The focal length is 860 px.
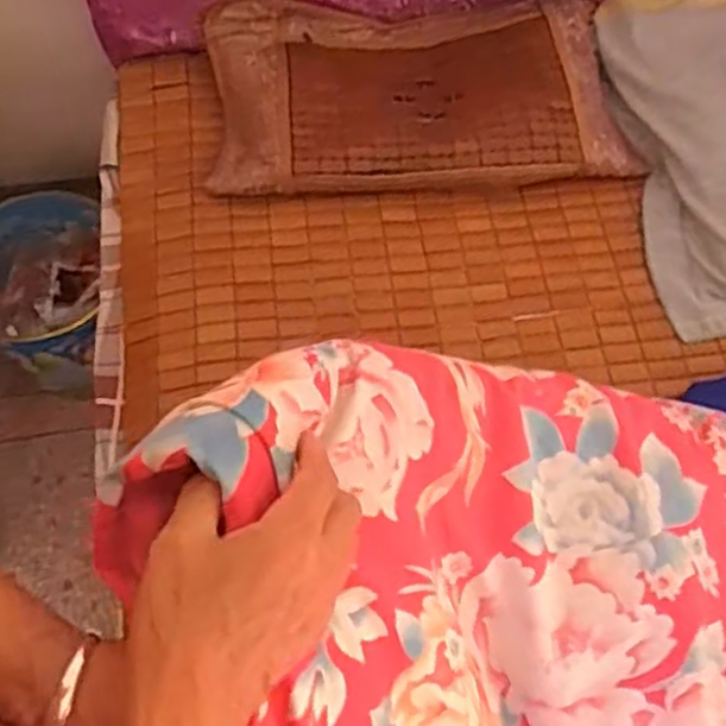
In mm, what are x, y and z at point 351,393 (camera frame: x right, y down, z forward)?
(-6, 15, 440)

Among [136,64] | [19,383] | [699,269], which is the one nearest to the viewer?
[699,269]

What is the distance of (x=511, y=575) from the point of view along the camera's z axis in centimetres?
49.8

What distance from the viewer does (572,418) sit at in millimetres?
523

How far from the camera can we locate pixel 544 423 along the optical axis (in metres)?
0.510

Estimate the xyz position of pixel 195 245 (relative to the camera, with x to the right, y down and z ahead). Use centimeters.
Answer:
(-18.0, -12.7, 91.1)

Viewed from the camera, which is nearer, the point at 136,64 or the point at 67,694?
the point at 67,694

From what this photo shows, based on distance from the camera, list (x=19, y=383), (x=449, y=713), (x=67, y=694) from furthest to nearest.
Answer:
(x=19, y=383)
(x=449, y=713)
(x=67, y=694)

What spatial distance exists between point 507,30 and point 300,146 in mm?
314

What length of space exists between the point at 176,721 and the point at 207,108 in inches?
31.84

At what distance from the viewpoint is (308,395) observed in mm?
413

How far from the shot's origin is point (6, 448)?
1.296m

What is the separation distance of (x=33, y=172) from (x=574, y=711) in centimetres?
119.9

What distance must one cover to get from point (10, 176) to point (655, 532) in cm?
121.4

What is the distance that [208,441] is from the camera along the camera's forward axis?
36.7 cm

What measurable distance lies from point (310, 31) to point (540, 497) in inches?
28.29

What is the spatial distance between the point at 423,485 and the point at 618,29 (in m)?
0.777

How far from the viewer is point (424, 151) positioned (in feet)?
3.032

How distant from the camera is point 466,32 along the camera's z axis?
1.035 m

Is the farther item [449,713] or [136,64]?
[136,64]

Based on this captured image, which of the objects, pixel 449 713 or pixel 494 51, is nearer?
pixel 449 713

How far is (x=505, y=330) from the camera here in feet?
2.926

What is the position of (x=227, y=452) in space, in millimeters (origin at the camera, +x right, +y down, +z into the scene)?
(-57, 37, 365)
